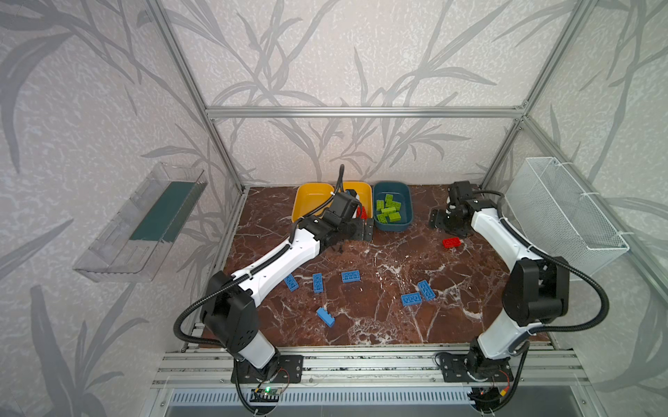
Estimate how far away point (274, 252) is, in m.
0.512
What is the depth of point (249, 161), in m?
1.160
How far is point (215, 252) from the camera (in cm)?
106.2
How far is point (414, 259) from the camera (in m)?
0.982
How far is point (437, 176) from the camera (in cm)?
124.1
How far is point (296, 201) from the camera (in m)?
1.093
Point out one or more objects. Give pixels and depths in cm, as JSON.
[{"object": "teal bin", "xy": [400, 226], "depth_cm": 107.7}]
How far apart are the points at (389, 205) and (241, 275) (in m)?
0.770
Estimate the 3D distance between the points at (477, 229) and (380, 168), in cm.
64.1
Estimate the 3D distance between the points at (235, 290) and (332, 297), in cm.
48.0
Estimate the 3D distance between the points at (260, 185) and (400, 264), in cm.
76.3
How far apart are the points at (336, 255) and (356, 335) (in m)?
0.294
